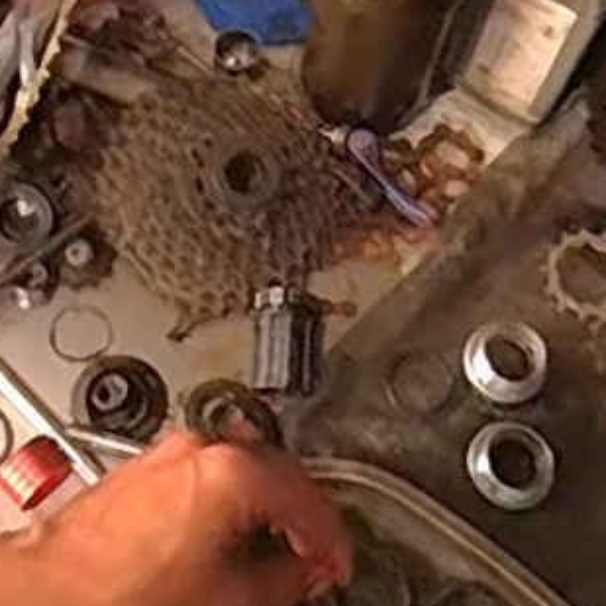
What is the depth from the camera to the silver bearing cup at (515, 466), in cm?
56.2
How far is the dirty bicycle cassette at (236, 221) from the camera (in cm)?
60.7
